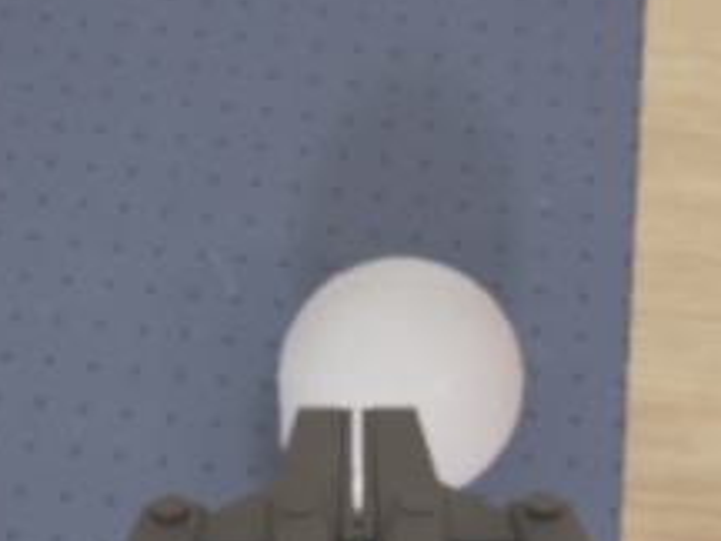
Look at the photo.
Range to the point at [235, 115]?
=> It's 35.3 cm away.
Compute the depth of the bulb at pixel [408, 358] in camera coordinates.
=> The bulb at pixel [408, 358] sits about 26.5 cm away.
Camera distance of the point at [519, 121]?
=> Approximately 35.1 cm.
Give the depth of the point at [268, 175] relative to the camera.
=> Maybe 34.6 cm.
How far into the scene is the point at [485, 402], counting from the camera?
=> Depth: 27.1 cm.
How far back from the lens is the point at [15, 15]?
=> Somewhere near 36.7 cm.
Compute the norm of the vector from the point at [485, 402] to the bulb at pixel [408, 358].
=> approx 2.1 cm
